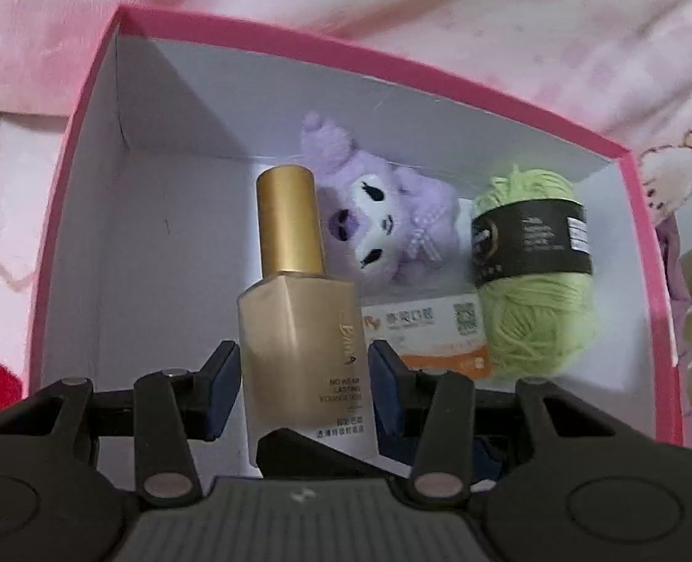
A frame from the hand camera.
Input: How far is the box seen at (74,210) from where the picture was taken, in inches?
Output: 5.0in
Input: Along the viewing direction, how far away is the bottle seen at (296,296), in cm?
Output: 14.9cm
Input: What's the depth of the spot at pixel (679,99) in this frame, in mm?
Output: 223mm
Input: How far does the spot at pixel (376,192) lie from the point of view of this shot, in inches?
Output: 8.7in
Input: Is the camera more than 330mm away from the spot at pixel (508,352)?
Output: no
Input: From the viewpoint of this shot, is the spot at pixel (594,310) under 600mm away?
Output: yes
